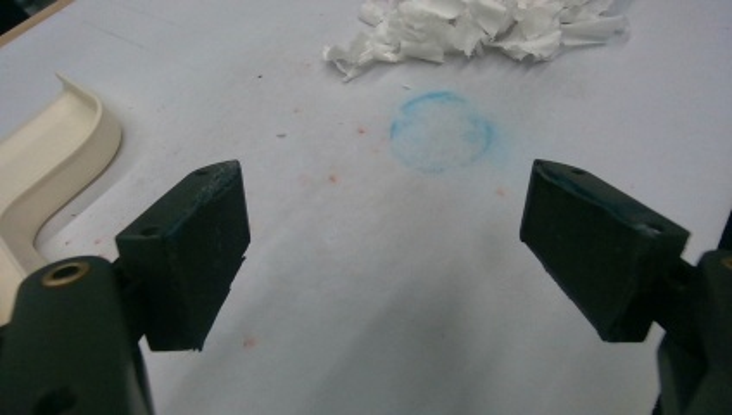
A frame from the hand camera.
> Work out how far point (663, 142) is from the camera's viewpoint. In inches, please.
roughly 5.6 inches
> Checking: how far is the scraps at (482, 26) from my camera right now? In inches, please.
roughly 7.8 inches
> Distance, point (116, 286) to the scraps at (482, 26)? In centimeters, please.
roughly 20.2 centimeters
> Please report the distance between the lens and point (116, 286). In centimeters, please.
roughly 6.7 centimeters
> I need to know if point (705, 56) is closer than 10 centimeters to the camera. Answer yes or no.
no
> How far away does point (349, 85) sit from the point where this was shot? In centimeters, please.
roughly 19.6 centimeters
